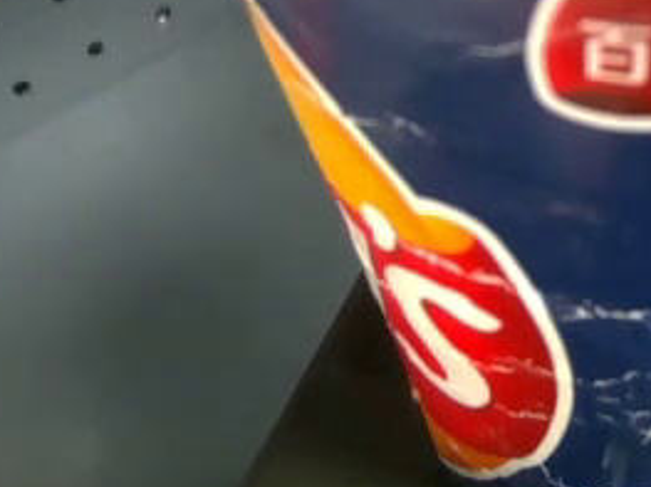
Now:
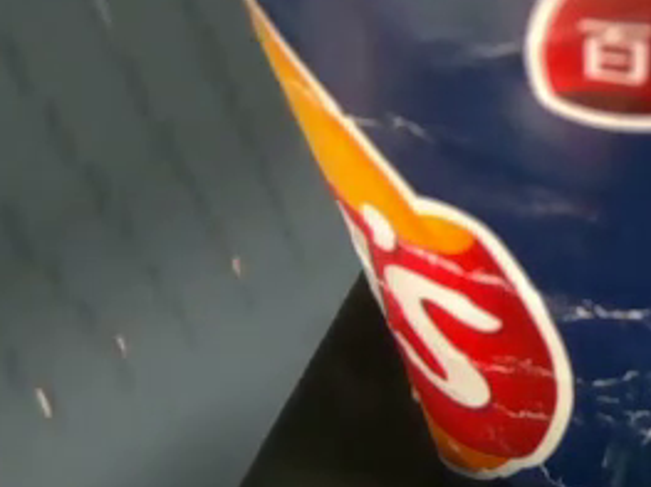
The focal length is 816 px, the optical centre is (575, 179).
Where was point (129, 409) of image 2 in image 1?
[36, 133]
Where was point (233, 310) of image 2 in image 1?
[154, 34]
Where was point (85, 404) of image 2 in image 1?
out of view
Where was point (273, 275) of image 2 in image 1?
out of view
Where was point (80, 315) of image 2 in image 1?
out of view
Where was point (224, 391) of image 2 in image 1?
[144, 121]
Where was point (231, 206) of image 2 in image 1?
out of view
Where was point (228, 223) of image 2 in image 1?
out of view
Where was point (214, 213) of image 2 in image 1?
out of view
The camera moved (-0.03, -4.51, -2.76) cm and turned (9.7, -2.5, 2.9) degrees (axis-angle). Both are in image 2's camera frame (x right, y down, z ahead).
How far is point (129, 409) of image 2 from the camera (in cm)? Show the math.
Match in image 1: (36, 133)
Lens distortion: too large to triangulate
Depth by eye ~ 29.4 cm
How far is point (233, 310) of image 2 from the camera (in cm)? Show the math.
Match in image 1: (154, 34)
Lens distortion: small
With the camera's turn undone = (154, 34) rotated by (-9.7, 2.5, -2.9) degrees = (200, 195)
Disparity in y = 195 - 310 = -115 px
Pixels from centre = 195 - 179 = 16 px
Depth = (focal length * move down - pixels from centre * move ahead) / disparity = (816 * (-4.51) - 16 * (-2.76)) / (-115) = (-3680.16 - (-44.16)) / (-115) = -3636 / (-115) = 31.6 cm
